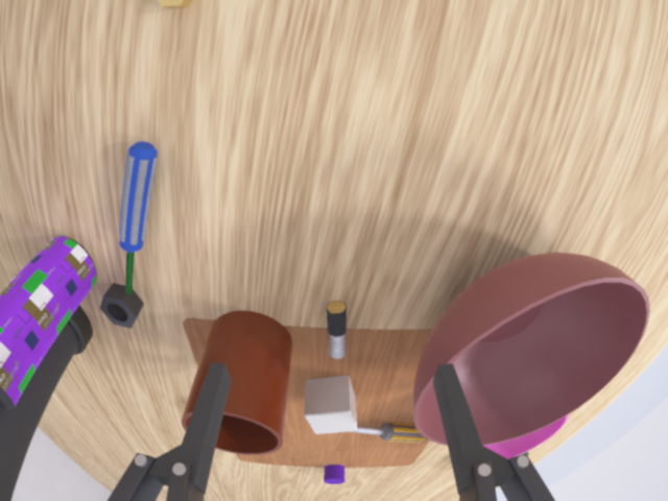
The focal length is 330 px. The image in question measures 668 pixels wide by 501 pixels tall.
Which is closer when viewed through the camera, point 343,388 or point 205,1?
point 205,1

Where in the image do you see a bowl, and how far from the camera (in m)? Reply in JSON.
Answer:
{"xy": [532, 346], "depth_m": 0.253}

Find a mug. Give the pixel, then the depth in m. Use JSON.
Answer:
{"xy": [253, 378], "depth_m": 0.193}

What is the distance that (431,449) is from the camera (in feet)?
1.30

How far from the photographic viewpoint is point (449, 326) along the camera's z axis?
0.17 m

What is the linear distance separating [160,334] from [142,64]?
218mm

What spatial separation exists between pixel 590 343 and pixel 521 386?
7.5 centimetres

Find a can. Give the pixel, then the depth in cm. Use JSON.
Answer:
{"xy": [40, 310], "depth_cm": 15.1}

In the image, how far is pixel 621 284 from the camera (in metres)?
0.16

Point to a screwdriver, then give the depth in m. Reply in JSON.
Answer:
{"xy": [136, 201], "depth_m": 0.170}

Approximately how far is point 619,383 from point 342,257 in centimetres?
50.6

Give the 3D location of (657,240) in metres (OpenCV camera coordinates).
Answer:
(0.307, -0.009, 0.207)

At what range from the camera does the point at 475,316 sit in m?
0.16

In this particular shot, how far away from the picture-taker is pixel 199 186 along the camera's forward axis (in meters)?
0.18

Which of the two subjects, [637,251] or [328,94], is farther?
[637,251]

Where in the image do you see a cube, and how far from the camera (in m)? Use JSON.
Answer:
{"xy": [330, 405], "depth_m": 0.259}

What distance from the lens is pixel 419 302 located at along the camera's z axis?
0.24 m

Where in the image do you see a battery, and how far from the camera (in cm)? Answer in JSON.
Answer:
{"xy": [336, 329], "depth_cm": 23.0}

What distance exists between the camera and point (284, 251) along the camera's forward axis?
21.1 cm

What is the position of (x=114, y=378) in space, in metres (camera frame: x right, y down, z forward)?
(-0.258, 0.150, 0.308)

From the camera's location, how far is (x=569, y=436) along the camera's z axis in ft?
1.47

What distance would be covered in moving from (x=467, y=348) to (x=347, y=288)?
0.327 feet

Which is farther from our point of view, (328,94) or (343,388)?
(343,388)
